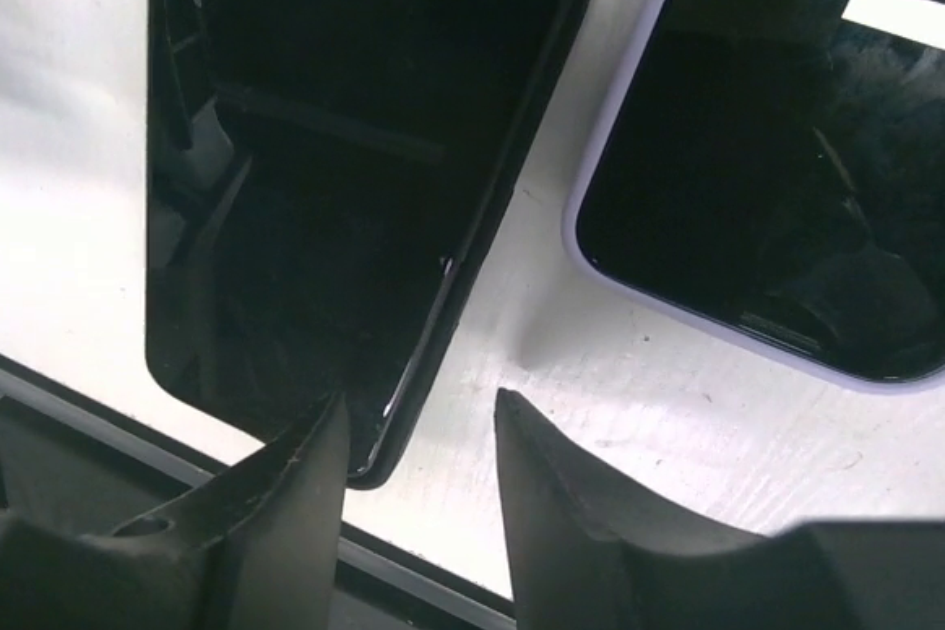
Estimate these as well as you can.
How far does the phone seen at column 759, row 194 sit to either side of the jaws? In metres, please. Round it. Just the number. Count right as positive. 0.06
